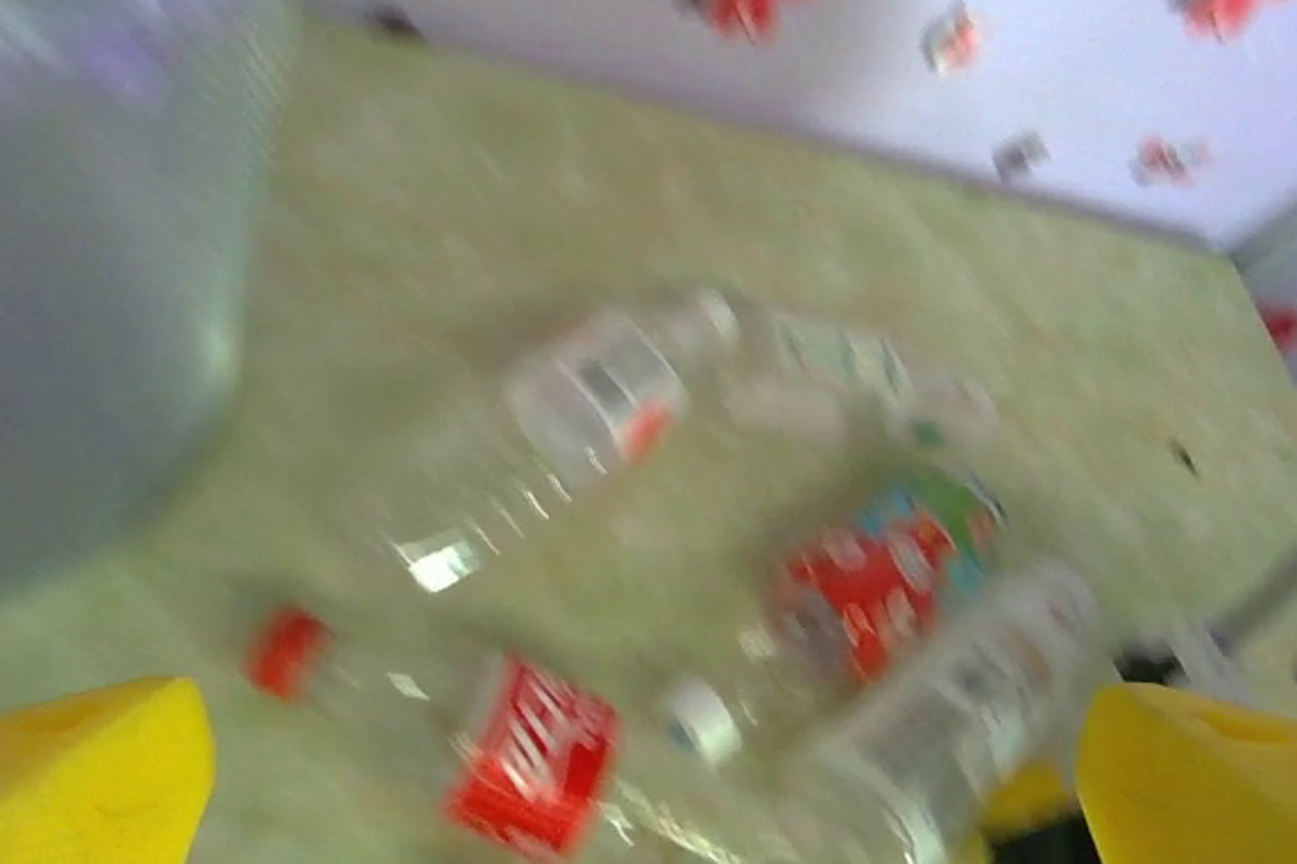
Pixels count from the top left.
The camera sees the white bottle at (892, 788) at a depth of 34.4 centimeters.
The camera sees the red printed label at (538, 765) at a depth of 30.4 centimeters.
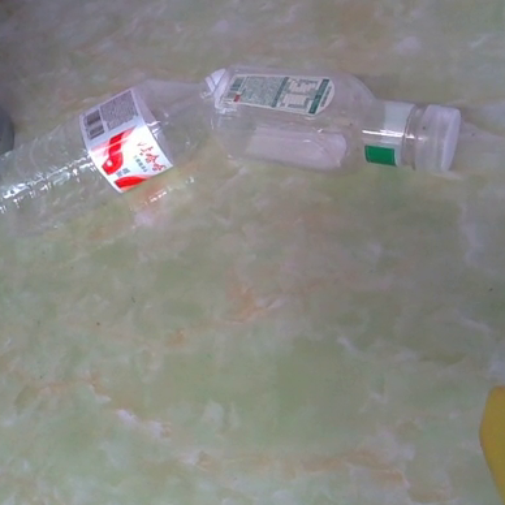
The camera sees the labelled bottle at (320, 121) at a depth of 31.9 centimeters.
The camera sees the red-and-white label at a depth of 38.0 centimeters.
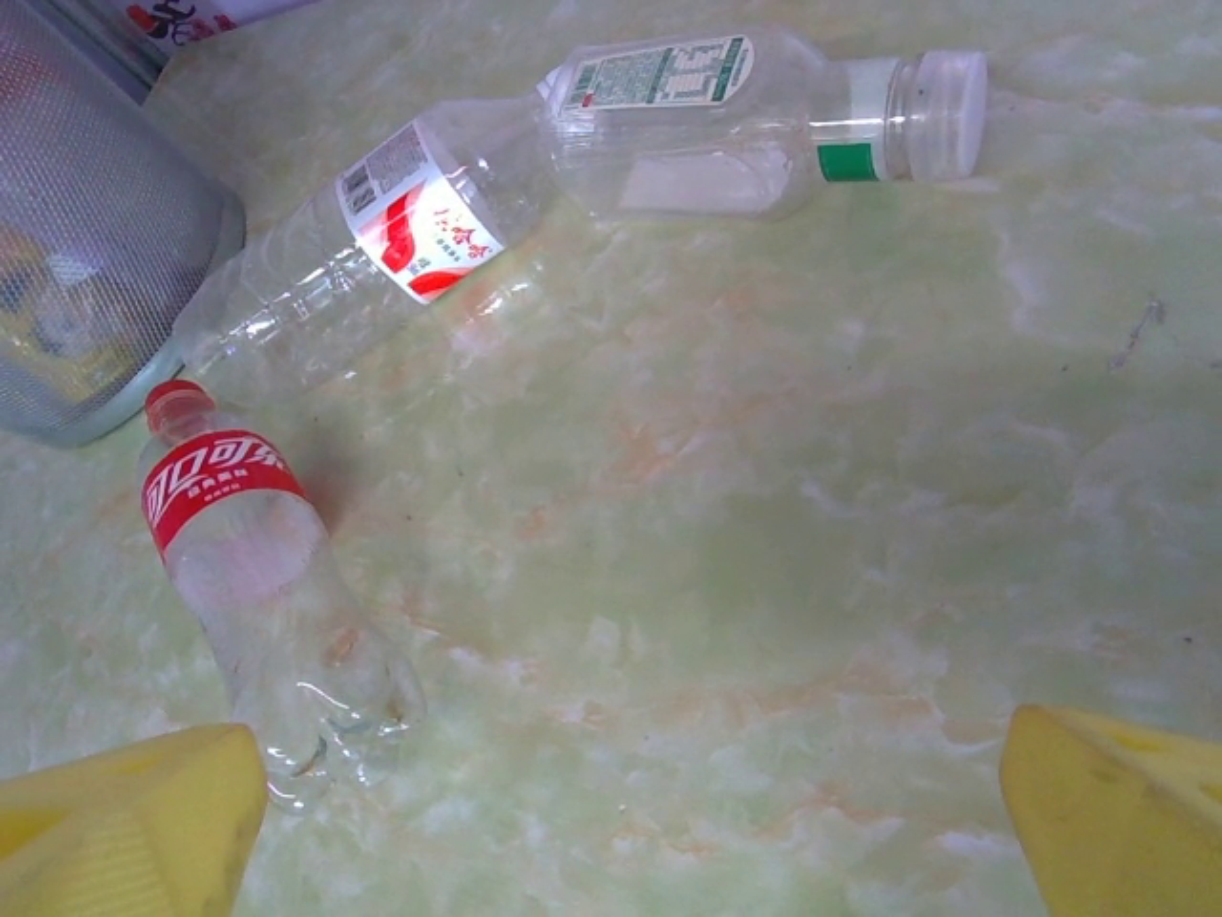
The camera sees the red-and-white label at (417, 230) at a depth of 32.7 centimeters.
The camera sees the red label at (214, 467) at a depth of 30.7 centimeters.
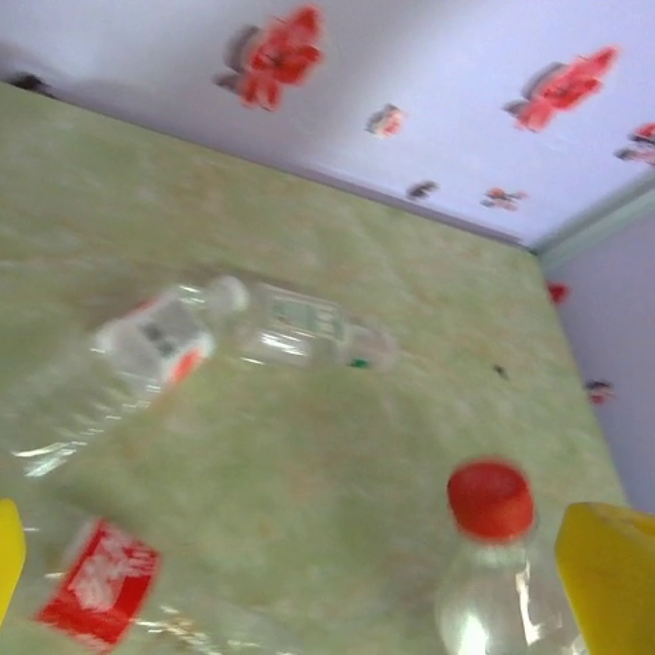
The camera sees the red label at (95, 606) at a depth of 28.9 centimeters.
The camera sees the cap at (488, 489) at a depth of 19.7 centimeters.
